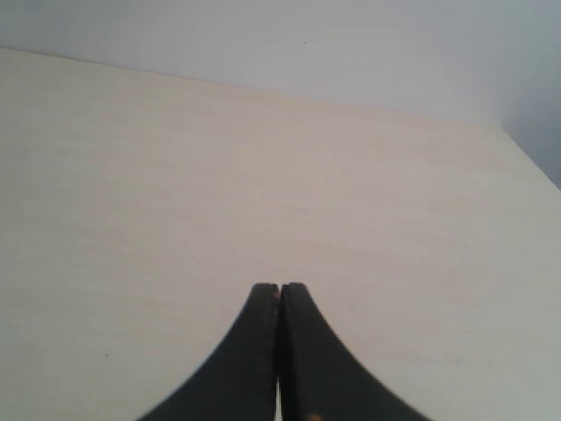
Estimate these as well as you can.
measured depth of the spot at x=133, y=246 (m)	0.364
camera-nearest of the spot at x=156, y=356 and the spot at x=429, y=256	spot at x=156, y=356
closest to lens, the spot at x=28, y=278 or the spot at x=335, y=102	spot at x=28, y=278
